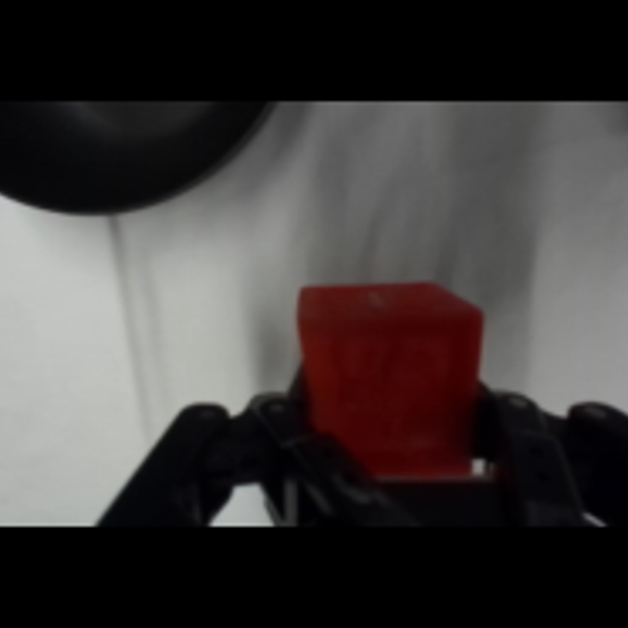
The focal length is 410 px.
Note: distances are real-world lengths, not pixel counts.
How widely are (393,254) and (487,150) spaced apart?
0.216ft

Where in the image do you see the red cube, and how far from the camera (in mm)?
[389, 376], 126 mm

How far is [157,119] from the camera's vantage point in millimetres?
202

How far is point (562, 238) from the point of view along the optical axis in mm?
205

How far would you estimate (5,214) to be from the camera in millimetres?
223

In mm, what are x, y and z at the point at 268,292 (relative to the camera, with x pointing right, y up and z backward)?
(-25, 12, -222)

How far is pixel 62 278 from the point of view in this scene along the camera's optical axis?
22.9 cm

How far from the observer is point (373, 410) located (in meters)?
0.13

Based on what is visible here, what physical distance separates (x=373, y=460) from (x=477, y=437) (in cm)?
3.4

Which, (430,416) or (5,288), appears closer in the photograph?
(430,416)

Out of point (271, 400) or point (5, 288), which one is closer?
point (271, 400)

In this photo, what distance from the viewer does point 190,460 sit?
0.303 feet

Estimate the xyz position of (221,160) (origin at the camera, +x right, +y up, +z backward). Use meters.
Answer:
(-0.034, 0.056, -0.148)

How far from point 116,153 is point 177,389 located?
0.13 meters

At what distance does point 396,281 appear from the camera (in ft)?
0.71

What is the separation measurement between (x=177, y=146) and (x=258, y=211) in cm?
4.9

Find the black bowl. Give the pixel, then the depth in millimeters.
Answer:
(89, 153), 197 millimeters

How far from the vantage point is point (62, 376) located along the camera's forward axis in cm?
24.3

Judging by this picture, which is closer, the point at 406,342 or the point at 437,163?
the point at 406,342
